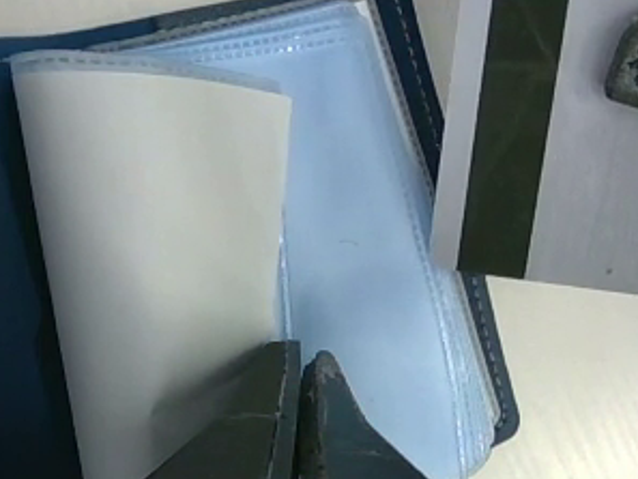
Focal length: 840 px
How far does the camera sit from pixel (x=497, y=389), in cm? approx. 18.8 cm
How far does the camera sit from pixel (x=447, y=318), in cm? approx. 16.7 cm
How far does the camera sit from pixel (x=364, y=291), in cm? approx. 15.8 cm
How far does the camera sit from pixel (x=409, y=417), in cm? approx. 16.1 cm
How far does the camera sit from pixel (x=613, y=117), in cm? approx. 14.5 cm
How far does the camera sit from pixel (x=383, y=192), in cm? approx. 16.1 cm
